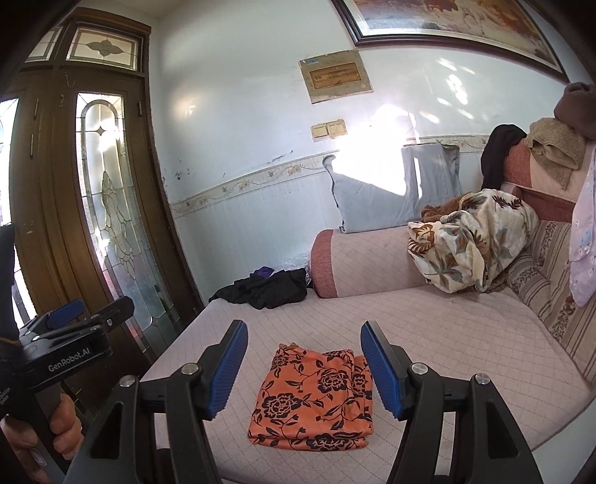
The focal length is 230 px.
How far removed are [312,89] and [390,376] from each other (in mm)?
1197

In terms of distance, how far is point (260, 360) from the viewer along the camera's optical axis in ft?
1.94

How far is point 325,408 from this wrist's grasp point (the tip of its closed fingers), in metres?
0.32

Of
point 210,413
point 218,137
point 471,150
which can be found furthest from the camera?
point 218,137

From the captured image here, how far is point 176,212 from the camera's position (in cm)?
122.0

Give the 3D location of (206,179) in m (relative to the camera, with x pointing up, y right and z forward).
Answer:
(0.464, -0.544, 1.158)

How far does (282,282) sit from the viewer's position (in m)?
0.89

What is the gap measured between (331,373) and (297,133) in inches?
40.17

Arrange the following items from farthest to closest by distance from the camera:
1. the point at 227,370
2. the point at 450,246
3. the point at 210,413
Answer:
the point at 450,246 > the point at 227,370 > the point at 210,413

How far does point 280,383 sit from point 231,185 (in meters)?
1.03

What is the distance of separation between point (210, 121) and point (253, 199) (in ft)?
1.79

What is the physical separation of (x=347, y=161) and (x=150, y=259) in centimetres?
110.2

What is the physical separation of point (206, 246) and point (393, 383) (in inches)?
54.67

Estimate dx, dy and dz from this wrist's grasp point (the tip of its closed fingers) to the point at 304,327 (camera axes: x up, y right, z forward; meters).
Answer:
(-0.178, 0.006, 0.587)

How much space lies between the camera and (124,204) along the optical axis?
86.8 cm

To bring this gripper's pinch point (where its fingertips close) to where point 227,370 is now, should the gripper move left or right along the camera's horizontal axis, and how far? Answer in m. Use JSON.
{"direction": "left", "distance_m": 0.034}

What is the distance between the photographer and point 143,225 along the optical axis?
0.98m

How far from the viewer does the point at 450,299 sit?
24.61 inches

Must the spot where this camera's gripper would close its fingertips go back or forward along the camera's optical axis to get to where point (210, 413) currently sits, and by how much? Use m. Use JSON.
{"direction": "back", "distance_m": 0.067}

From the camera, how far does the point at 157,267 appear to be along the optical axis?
1.06 metres

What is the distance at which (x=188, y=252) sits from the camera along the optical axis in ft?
4.26

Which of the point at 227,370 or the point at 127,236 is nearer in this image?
the point at 227,370

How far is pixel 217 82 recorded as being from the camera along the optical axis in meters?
0.93

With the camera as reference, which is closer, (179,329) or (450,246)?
(450,246)

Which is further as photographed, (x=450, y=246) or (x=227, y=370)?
(x=450, y=246)

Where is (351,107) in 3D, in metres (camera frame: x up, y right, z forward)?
(0.728, 0.232, 0.881)

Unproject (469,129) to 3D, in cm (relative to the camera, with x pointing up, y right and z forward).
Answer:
(65.9, 83.8, 76.0)
